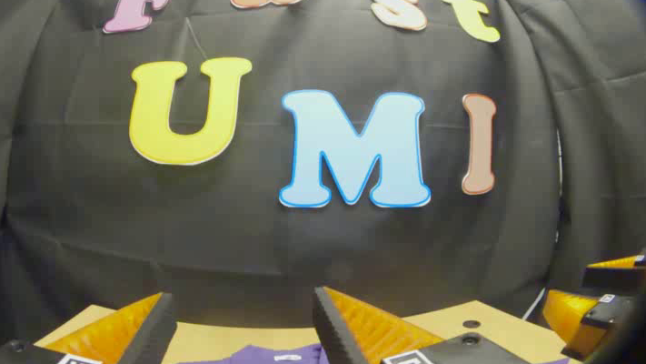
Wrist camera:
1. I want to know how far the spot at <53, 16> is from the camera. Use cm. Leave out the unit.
59.8
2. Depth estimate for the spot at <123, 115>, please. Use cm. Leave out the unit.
65.0
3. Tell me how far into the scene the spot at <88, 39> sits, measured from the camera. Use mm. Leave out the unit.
632
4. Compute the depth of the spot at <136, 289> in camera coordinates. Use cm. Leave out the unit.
62.9
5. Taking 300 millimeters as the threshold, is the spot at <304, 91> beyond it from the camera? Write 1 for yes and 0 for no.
1
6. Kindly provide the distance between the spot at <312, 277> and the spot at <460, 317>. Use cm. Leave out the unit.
50.7
